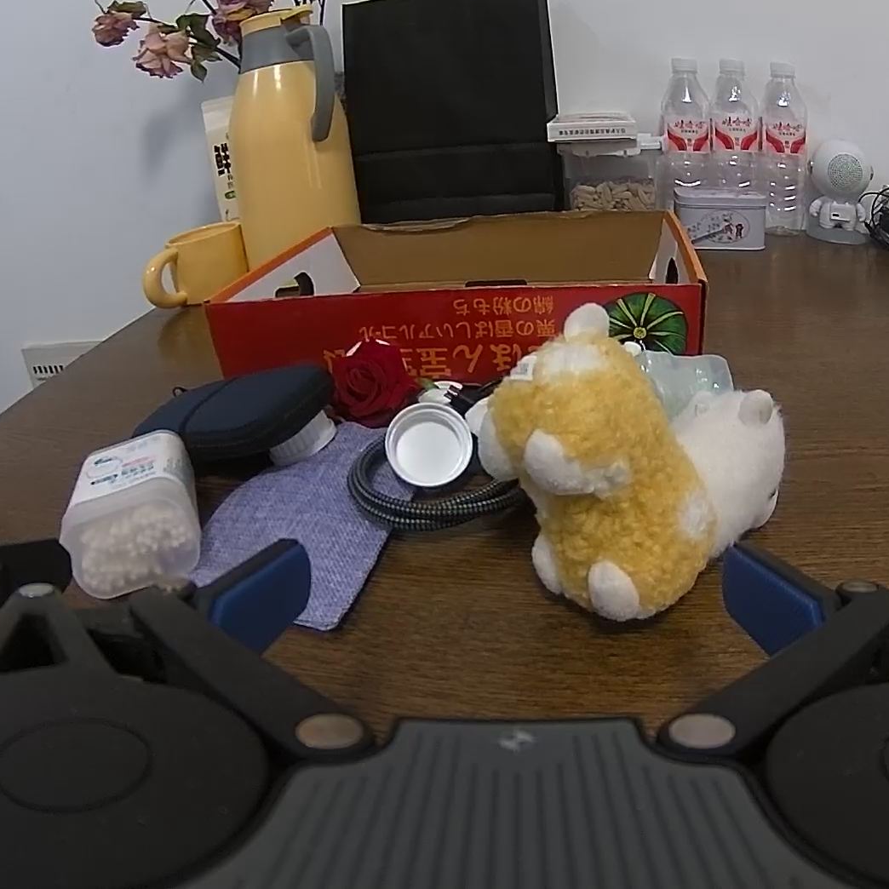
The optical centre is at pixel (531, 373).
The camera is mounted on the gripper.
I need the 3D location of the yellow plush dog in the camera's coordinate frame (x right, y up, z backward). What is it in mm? (18, -8, -189)
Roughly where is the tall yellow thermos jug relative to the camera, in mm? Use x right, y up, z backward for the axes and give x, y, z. (-243, 286, -597)
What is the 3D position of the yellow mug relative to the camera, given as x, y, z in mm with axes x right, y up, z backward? (-352, 158, -649)
